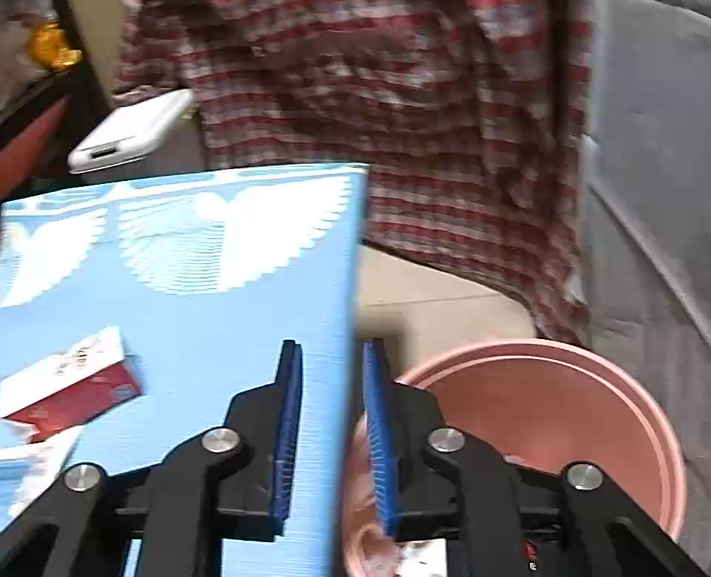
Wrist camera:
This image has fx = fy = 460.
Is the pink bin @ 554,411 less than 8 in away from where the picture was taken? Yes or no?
no

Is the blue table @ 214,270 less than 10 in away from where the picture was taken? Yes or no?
no

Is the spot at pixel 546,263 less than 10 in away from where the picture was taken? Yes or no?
no

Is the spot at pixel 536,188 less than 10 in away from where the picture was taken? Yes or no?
no

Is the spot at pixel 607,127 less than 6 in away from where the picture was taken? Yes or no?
no

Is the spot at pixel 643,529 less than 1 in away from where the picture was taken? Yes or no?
no

